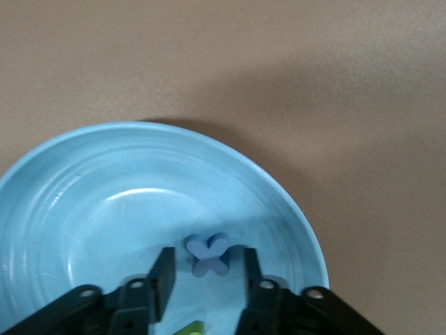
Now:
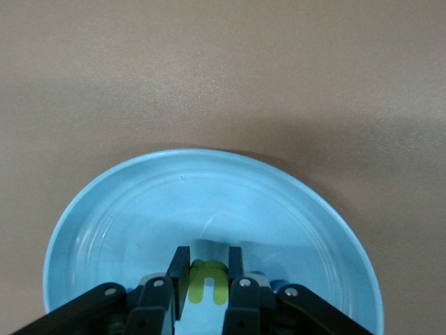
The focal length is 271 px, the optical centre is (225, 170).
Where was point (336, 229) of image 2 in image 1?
[226, 157]
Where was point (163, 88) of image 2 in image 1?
[22, 98]
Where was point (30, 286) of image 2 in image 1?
out of view
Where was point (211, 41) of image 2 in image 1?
[41, 32]
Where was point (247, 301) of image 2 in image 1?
on the gripper
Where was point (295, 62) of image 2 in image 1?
[126, 16]
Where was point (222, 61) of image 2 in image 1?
[61, 47]
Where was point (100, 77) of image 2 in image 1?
out of view
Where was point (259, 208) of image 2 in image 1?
[159, 172]
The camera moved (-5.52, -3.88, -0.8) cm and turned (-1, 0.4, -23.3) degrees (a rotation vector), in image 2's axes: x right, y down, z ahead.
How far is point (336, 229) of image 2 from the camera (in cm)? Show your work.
Same point in image 1: (226, 157)
Lens distortion: small
Without the rotation = (226, 157) rotated by (1, -0.4, 23.3) degrees = (230, 153)
Shift in x = 230 - 336 = -106 px
Pixels from centre = 230 - 225 = 5 px
Depth = (focal length * move right - pixels from centre * move ahead) / shift = (271 * (-5.52) - 5 * (-0.8)) / (-106) = (-1495.92 - (-4)) / (-106) = -1491.92 / (-106) = 14.1 cm
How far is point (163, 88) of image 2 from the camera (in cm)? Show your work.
Same point in image 1: (22, 98)
Lens distortion: small
Without the rotation = (22, 98) rotated by (1, -0.4, 23.3) degrees = (64, 17)
Shift in x = 64 - 163 = -99 px
Pixels from centre = 64 - 225 = -161 px
Depth = (focal length * move right - pixels from centre * move ahead) / shift = (271 * (-5.52) - (-161) * (-0.8)) / (-99) = (-1495.92 - 128.8) / (-99) = -1624.72 / (-99) = 16.4 cm
